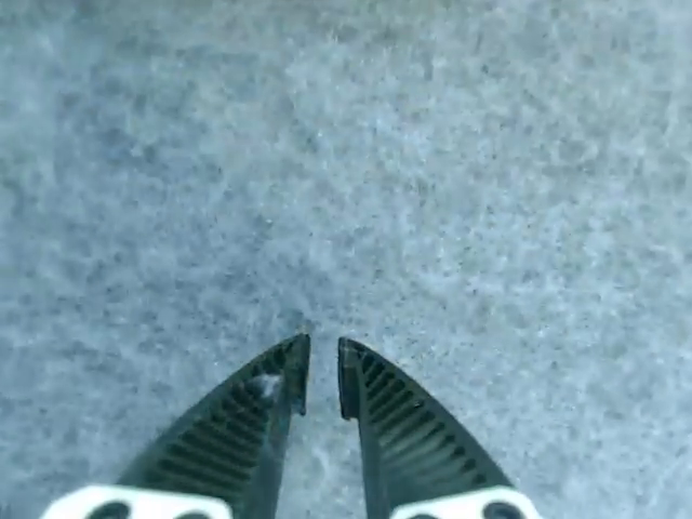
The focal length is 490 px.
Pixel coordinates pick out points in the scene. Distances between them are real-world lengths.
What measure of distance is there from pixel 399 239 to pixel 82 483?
4.07 inches

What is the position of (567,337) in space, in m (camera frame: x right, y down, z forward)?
(0.060, 0.022, 0.141)

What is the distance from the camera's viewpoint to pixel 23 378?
12.5 cm

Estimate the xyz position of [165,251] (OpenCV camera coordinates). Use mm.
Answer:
(-52, -2, 132)

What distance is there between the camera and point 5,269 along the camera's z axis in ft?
0.419

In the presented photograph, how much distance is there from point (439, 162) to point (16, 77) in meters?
0.120

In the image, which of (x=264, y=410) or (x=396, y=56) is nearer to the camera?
(x=264, y=410)

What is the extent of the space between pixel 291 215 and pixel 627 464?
118 mm

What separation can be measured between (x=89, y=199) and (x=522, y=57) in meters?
0.132

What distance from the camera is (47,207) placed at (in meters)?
0.131

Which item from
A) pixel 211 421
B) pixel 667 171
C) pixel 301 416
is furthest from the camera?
pixel 667 171

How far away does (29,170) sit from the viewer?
131mm

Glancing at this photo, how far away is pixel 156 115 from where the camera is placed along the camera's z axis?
0.448 feet

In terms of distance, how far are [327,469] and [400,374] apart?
0.040 meters

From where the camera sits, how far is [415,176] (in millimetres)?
141

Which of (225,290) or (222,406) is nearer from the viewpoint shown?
(222,406)

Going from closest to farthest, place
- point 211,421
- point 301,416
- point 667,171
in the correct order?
point 211,421 < point 301,416 < point 667,171

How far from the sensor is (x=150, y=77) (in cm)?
13.8

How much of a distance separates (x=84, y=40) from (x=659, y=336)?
18.6 cm

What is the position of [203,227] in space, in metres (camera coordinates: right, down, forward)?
(-0.043, -0.009, 0.134)

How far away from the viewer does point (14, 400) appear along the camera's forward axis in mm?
124

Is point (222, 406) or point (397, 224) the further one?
point (397, 224)

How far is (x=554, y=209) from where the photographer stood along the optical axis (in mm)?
145
